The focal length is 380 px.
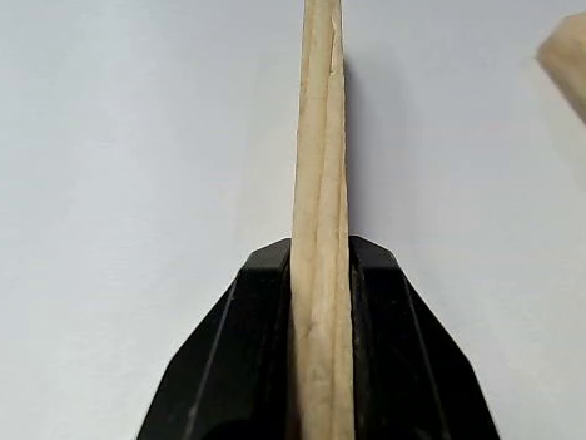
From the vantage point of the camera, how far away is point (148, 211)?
109 mm

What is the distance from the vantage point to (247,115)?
12.8 cm

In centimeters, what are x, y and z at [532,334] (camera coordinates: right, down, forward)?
(6.0, 2.8, 9.0)

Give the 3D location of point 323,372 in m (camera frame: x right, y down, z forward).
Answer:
(0.006, 0.027, 0.068)

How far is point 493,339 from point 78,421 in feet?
0.308

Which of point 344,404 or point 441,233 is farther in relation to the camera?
point 441,233

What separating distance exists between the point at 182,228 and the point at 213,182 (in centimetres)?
1.7

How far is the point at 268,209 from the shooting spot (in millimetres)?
109

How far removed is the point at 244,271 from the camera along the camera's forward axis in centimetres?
8.0

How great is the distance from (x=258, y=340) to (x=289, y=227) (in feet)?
0.160

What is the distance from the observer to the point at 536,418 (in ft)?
0.263

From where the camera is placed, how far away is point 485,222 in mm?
107

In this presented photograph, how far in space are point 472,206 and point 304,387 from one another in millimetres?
75

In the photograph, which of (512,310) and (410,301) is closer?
(410,301)

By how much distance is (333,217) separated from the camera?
83 millimetres

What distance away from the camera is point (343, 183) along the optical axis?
89 millimetres

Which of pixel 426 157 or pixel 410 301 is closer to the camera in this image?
pixel 410 301

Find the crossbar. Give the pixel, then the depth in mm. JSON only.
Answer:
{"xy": [321, 138], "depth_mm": 95}
